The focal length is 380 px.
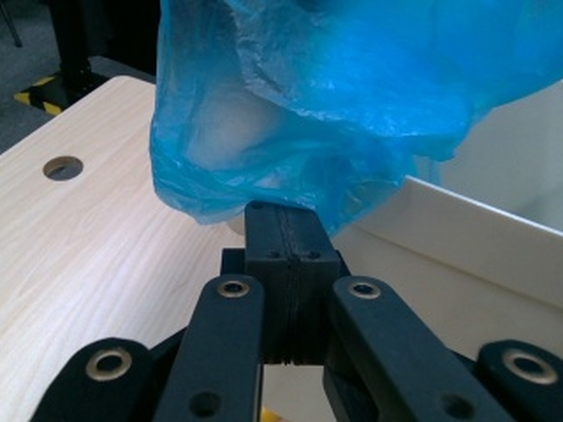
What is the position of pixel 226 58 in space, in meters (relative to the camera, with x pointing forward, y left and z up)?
(0.090, 0.013, 0.036)

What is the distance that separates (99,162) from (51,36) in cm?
194.1

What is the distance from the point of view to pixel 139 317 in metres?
0.361

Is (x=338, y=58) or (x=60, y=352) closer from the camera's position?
(x=338, y=58)

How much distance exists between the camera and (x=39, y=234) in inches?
15.72

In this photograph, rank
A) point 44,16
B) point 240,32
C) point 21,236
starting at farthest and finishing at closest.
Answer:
point 44,16 → point 21,236 → point 240,32

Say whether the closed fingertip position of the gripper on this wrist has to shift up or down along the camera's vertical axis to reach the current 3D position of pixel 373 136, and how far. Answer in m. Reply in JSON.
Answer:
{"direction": "up", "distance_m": 0.024}

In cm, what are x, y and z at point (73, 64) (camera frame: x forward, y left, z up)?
(149.1, 86.1, 60.7)

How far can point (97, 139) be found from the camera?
0.523 m

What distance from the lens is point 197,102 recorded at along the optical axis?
9.5cm

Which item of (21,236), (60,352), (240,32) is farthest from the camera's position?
(21,236)

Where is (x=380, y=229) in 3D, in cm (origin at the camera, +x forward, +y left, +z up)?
(10.0, -2.5, -0.5)

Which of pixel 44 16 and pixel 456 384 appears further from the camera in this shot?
pixel 44 16

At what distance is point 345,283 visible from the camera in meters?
0.077

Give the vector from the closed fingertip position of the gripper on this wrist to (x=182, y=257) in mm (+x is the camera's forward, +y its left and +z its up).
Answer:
(305, 110, -45)

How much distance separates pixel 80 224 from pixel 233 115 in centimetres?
39.6

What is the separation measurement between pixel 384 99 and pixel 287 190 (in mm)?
32

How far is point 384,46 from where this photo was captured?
0.287 ft

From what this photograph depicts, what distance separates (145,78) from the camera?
1.627m

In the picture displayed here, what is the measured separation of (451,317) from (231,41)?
0.087 m

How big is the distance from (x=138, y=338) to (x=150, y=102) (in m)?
0.405

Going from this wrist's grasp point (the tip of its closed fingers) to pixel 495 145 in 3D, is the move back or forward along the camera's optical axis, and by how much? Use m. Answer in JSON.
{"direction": "forward", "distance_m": 0.131}

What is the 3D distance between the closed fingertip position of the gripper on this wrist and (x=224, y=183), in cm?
2.3

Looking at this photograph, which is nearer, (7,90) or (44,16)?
(7,90)

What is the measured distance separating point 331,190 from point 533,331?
0.055m

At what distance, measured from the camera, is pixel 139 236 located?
16.78 inches

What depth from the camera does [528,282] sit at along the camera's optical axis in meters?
0.086
